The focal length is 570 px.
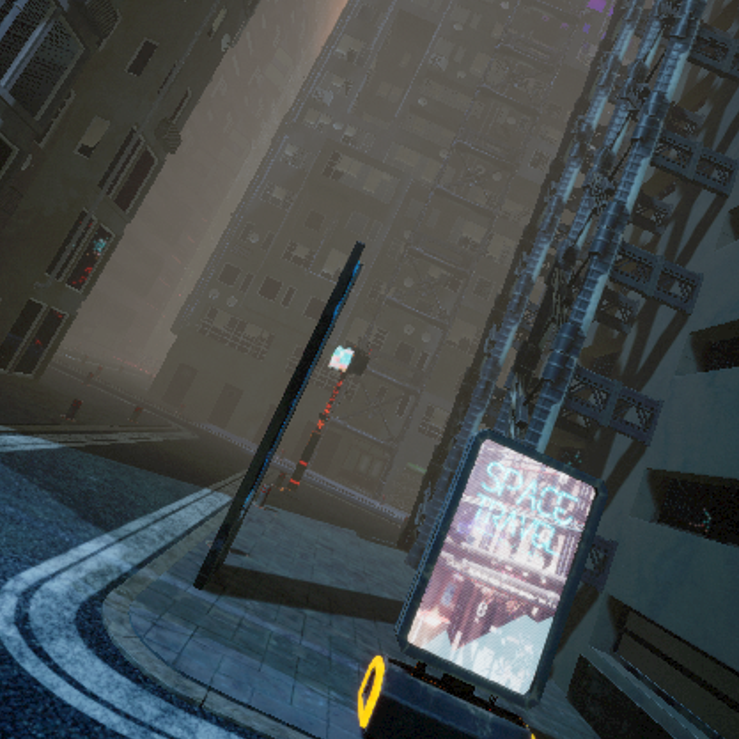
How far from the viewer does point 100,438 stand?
15337 millimetres

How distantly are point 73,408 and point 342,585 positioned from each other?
9.10 metres

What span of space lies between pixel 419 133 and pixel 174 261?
37.7 metres

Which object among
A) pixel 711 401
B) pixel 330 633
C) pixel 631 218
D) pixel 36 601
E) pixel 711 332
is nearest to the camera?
pixel 36 601

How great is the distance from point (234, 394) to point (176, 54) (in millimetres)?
20987

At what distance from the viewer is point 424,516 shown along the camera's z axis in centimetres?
1821

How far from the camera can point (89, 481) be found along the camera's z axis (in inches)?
433

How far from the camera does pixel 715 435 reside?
983 cm

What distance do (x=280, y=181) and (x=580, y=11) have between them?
79.0 ft

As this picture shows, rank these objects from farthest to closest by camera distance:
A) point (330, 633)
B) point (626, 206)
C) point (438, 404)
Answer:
point (438, 404)
point (626, 206)
point (330, 633)

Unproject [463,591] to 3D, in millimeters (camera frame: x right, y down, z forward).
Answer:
(1892, 4362, 11874)

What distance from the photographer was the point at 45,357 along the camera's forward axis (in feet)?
60.4

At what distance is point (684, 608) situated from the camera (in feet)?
29.6

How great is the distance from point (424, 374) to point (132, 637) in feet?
94.0

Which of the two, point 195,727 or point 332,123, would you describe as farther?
point 332,123

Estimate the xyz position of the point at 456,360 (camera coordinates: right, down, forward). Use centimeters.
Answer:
(567, -75, 3697)

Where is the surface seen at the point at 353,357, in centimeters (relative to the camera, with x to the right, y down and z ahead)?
(-55, -53, 2006)

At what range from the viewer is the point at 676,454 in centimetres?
1071

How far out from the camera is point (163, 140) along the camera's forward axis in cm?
1819

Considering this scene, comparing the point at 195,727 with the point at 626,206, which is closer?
the point at 195,727

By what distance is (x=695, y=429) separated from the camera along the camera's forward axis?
10.4 m

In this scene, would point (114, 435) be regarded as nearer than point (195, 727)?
No

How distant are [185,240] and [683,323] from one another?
61.5 m
